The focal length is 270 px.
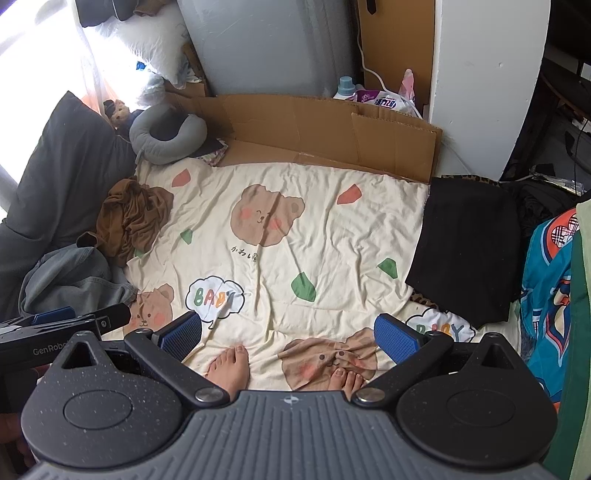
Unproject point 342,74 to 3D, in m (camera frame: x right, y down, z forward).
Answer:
(0.171, -0.596, 0.787)

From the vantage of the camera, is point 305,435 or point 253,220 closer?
point 305,435

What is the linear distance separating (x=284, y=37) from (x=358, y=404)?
839 mm

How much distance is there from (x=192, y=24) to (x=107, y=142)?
52.2 centimetres

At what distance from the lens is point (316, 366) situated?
1.762 ft

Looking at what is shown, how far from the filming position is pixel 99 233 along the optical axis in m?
0.80

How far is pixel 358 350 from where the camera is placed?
545mm

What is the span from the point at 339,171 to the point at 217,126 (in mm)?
537

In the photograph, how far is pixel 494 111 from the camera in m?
0.45

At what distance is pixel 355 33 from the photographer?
0.74m

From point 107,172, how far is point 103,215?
0.531ft

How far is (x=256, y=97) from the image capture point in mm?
803

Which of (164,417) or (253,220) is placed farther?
(253,220)

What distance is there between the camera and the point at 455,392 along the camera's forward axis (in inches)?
2.01

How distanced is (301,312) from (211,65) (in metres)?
0.85

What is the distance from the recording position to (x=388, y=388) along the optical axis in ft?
0.19

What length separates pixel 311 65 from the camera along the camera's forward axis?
668mm

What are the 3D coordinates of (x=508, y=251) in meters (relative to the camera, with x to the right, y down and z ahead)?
(0.510, 0.003, 0.501)

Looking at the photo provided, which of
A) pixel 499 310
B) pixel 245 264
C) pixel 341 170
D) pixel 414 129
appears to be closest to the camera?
pixel 499 310

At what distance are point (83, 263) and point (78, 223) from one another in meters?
0.21

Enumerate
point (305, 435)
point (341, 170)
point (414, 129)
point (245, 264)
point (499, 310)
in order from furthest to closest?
1. point (341, 170)
2. point (245, 264)
3. point (414, 129)
4. point (499, 310)
5. point (305, 435)

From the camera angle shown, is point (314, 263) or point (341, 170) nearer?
point (314, 263)

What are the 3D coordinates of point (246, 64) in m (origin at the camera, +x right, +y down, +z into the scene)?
(-0.146, -0.592, 0.724)
